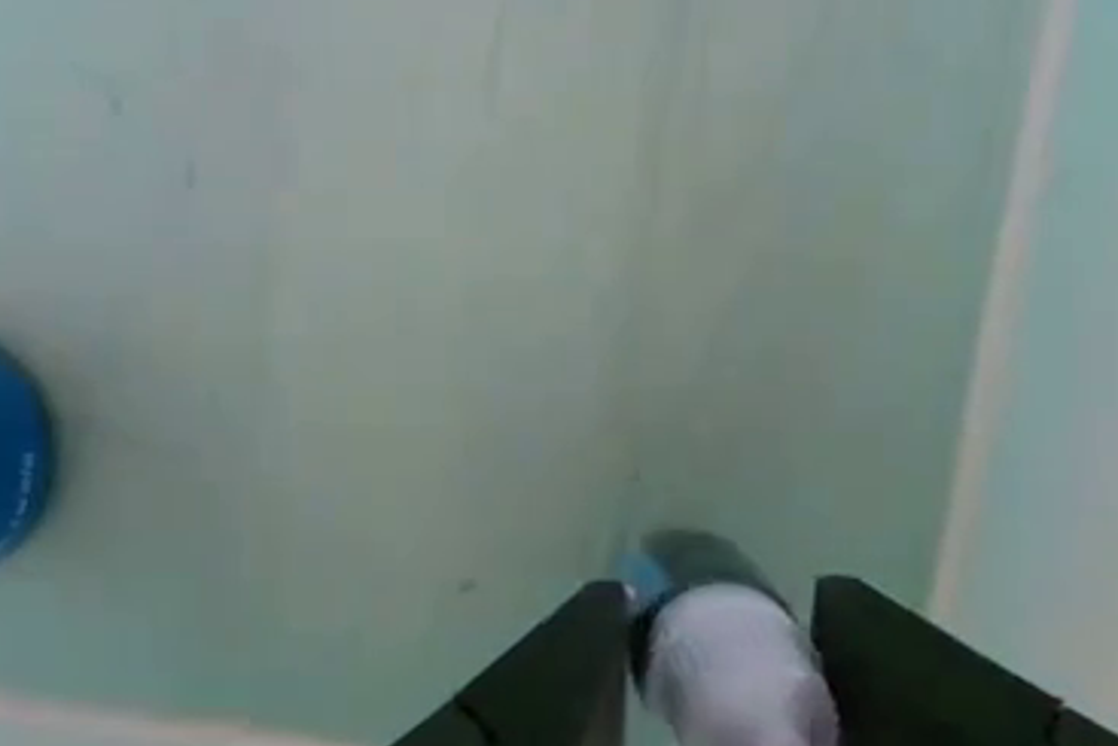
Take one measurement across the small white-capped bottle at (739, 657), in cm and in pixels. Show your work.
Physical span ≈ 1.6 cm
Opposite edges: (660, 718), (791, 618)
Apparent span = √((791 - 660)² + (718 - 618)²) = 165 px
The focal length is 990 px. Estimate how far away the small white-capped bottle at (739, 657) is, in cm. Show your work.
Distance = focal length × physical span / apparent span = 990 × 1.6 / 165 = 9.6 cm
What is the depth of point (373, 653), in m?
0.14
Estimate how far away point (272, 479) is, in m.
0.14
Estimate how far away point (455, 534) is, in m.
0.14
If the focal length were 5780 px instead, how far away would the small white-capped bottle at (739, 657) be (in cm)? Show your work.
Distance = focal length × physical span / apparent span = 5780 × 1.6 / 165 = 56.0 cm
